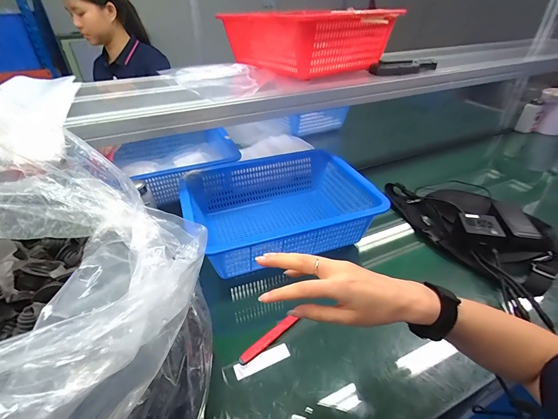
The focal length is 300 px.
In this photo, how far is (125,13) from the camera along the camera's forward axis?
1051 millimetres

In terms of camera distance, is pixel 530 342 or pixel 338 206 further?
pixel 338 206

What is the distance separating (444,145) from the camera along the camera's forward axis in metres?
1.056

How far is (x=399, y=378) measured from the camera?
43.9 centimetres

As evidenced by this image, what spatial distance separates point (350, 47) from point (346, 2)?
0.171 m

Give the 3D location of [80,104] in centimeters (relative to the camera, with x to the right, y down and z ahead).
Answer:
(-35.3, -18.6, 52.5)

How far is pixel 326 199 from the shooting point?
77.5cm

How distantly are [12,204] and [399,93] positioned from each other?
691 millimetres

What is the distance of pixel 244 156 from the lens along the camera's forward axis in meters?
1.034

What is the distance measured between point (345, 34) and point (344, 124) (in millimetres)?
598

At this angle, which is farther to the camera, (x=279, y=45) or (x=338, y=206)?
(x=338, y=206)

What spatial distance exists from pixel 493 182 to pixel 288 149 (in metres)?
1.058

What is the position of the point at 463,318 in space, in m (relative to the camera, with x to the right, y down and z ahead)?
(0.200, 0.118, 0.320)

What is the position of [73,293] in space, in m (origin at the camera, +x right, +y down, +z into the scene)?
(-0.149, 0.060, 0.214)

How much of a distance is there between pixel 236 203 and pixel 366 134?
81.9 cm

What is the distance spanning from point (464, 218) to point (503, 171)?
3.138ft

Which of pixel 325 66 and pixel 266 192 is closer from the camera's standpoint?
pixel 325 66

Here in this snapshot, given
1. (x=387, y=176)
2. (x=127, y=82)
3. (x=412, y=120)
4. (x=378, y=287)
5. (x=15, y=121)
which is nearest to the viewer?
(x=378, y=287)

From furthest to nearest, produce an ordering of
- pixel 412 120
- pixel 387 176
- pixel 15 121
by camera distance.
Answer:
pixel 412 120
pixel 387 176
pixel 15 121

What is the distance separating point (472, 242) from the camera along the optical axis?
0.612m

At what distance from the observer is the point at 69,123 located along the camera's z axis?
44.0 centimetres

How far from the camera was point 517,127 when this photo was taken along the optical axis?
1153mm

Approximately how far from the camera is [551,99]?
3.561 feet
